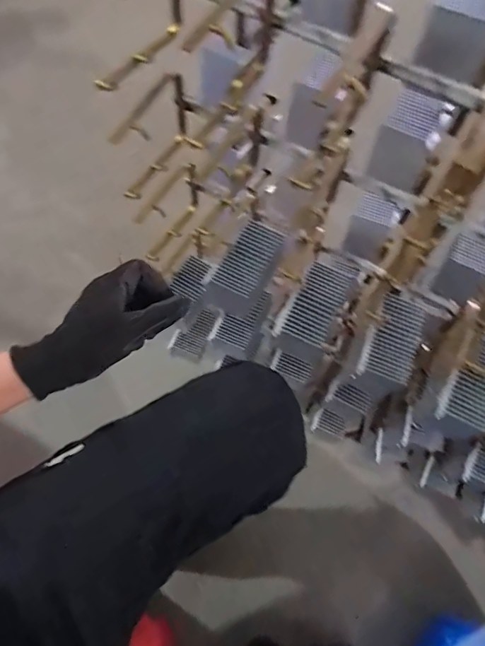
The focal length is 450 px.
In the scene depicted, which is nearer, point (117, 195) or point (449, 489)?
point (449, 489)

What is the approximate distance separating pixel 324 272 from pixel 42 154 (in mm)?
1003

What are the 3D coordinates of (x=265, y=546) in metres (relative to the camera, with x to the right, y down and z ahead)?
(0.041, 0.399, 0.800)

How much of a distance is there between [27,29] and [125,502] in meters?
1.505

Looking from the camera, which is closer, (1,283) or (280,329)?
(280,329)

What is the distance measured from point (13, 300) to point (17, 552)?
0.761m

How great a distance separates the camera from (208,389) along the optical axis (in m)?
0.432

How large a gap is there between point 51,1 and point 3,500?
1.487 m

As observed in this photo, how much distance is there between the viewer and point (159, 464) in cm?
40.2

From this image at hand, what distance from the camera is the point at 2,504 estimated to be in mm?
384

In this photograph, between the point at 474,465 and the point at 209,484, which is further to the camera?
the point at 474,465

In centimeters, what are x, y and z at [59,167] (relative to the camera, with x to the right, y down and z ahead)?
(-46.8, -39.9, 114.9)

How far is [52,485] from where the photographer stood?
388 millimetres

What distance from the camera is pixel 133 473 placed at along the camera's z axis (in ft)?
1.307

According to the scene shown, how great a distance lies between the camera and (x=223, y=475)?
0.407 metres

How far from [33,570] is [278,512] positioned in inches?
21.68

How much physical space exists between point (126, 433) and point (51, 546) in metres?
0.105

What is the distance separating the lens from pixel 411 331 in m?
0.482

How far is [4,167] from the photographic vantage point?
1.187m

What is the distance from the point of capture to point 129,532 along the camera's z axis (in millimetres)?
381

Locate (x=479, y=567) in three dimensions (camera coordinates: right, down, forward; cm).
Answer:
(39.8, 41.1, 75.3)

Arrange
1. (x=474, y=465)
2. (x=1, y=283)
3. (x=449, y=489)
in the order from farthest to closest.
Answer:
(x=1, y=283)
(x=449, y=489)
(x=474, y=465)

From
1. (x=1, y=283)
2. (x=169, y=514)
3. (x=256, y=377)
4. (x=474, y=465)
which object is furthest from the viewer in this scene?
(x=1, y=283)
